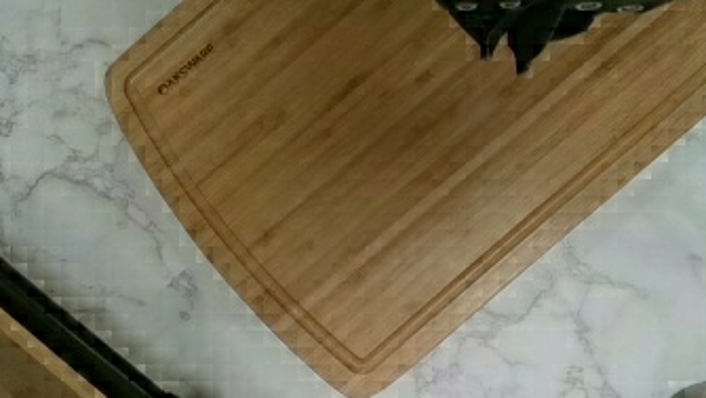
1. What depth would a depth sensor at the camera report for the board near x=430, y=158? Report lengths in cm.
43.1 cm
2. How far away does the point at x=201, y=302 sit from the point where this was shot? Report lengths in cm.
47.4 cm
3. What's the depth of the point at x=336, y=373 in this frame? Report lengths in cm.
43.2 cm
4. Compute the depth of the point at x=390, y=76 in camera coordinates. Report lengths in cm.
43.9 cm
